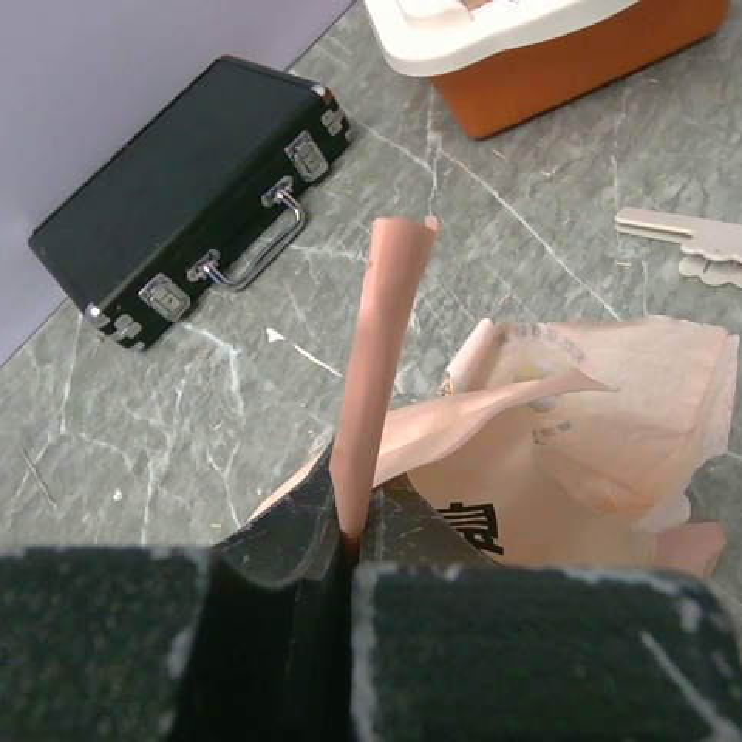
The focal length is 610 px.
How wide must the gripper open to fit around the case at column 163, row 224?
approximately 29.1cm
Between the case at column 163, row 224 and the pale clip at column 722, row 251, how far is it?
approximately 44.4cm
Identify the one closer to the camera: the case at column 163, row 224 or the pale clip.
the pale clip
